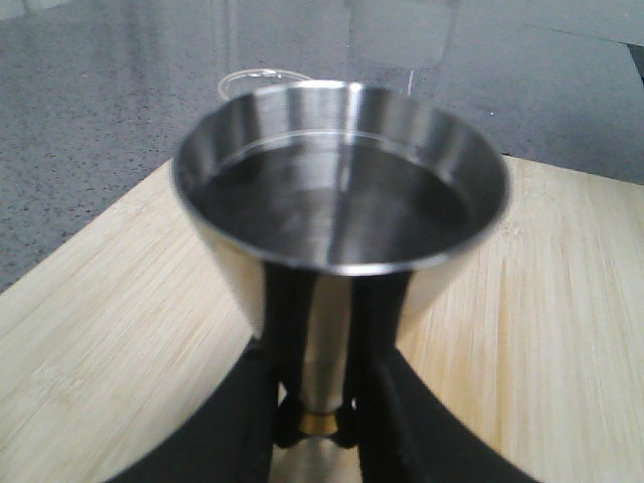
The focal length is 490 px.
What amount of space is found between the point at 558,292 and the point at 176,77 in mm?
347

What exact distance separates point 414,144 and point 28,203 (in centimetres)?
24.2

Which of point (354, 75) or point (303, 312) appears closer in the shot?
point (303, 312)

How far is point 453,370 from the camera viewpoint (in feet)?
0.610

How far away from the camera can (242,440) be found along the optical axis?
0.229ft

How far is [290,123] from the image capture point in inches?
4.45

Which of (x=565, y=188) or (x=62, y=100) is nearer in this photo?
(x=565, y=188)

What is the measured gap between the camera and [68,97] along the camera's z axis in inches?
15.01

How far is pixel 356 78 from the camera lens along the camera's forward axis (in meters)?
0.468

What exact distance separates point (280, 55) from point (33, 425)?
0.416 m

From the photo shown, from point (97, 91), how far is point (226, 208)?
0.346 metres

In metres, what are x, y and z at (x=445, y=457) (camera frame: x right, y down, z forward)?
(0.016, 0.032, 0.067)

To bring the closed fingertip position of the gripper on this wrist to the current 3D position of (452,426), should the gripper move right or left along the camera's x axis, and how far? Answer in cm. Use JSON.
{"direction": "right", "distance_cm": 2.0}

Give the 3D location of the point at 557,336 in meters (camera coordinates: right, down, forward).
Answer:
(0.096, 0.047, 0.204)

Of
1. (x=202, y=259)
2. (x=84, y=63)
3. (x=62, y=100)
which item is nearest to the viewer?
(x=202, y=259)

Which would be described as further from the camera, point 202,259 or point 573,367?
point 202,259

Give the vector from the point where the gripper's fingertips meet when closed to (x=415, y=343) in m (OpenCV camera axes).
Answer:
(0.036, 0.015, 0.078)

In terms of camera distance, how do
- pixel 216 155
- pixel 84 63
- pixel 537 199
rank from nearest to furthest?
1. pixel 216 155
2. pixel 537 199
3. pixel 84 63

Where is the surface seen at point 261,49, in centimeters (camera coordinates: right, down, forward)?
(-6.3, -17.5, 50.7)

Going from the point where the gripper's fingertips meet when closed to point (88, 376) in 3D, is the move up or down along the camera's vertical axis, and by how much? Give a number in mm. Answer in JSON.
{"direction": "down", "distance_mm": 20}

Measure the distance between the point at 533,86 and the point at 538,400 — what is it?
39.6 cm

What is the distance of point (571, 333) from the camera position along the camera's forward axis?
0.206m

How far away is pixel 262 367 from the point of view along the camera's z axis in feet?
0.296

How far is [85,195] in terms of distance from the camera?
283 millimetres

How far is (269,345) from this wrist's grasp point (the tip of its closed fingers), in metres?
0.032

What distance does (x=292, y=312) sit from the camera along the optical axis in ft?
0.241

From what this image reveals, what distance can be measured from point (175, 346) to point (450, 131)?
13.0 cm
